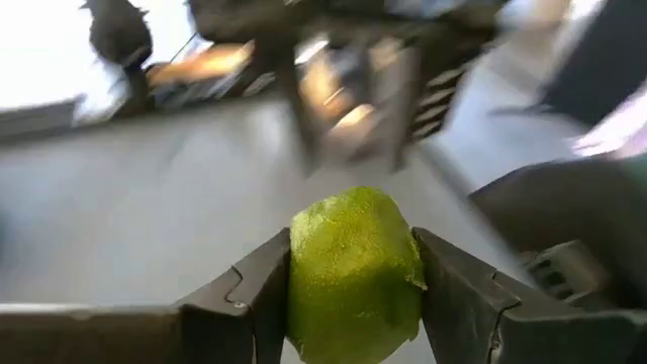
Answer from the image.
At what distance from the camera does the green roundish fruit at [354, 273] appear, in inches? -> 3.2 inches.
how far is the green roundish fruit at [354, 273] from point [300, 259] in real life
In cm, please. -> 1.4 centimetres.
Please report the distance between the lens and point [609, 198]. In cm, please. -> 48.2 centimetres.
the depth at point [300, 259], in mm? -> 85 millimetres.
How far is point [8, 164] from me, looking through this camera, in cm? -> 43.0 centimetres.
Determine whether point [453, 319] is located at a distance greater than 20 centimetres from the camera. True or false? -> False.
